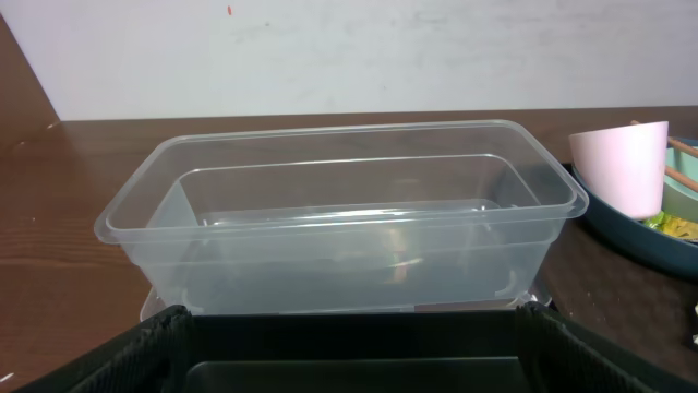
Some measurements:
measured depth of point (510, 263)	25.5 centimetres
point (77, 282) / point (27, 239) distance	11.3 centimetres
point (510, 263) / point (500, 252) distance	1.7 centimetres
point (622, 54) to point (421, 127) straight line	45.0 centimetres
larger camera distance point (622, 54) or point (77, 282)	point (622, 54)
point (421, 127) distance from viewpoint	31.8 centimetres
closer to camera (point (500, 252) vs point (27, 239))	point (500, 252)
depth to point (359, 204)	36.7 centimetres
